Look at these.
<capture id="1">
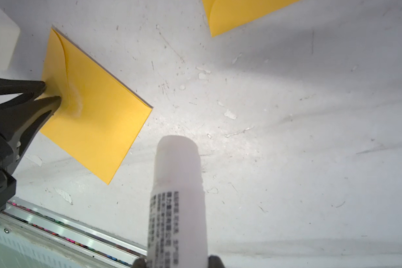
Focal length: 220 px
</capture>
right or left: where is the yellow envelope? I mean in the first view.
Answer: left
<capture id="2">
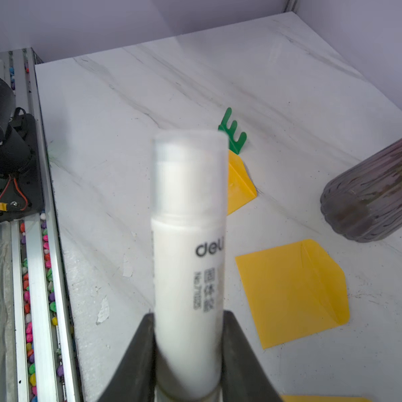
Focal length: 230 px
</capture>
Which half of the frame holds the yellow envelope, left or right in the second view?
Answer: right
